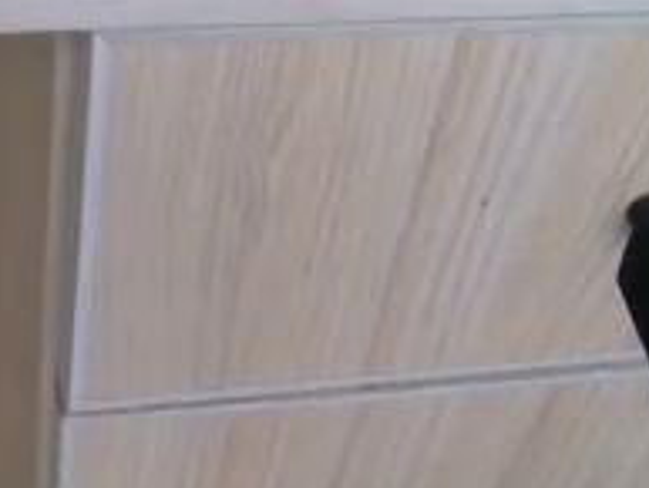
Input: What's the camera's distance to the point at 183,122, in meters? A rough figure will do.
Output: About 0.29 meters.
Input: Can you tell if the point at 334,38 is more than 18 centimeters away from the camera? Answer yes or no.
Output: Yes.
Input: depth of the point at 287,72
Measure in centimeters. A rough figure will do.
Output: About 28 centimeters.
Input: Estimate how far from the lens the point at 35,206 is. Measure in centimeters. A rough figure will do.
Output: About 33 centimeters.
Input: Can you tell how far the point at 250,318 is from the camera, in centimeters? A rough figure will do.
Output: About 34 centimeters.
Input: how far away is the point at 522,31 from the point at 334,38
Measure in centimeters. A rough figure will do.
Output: About 5 centimeters.
